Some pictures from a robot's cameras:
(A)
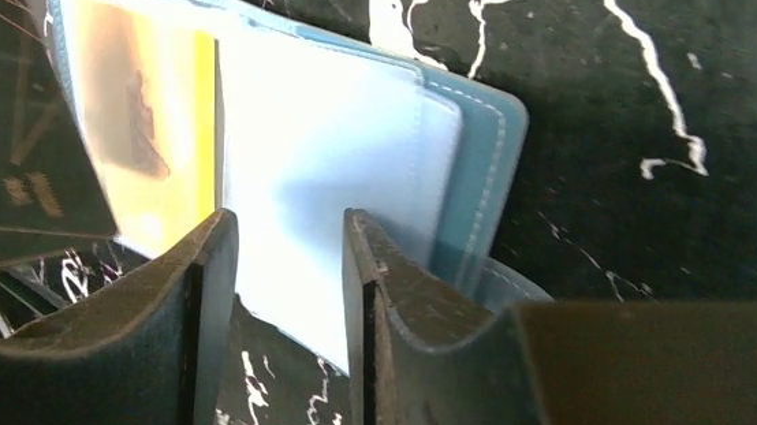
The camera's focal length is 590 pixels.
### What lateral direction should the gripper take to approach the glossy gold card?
left

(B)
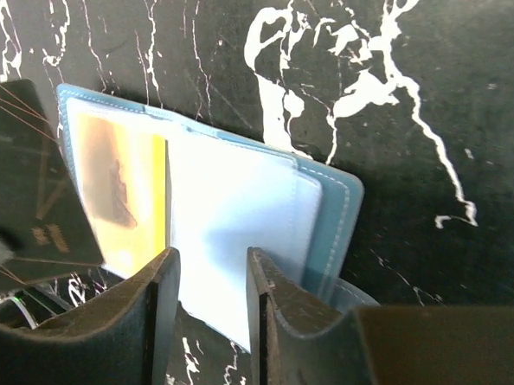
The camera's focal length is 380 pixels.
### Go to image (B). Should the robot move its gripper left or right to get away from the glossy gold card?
right

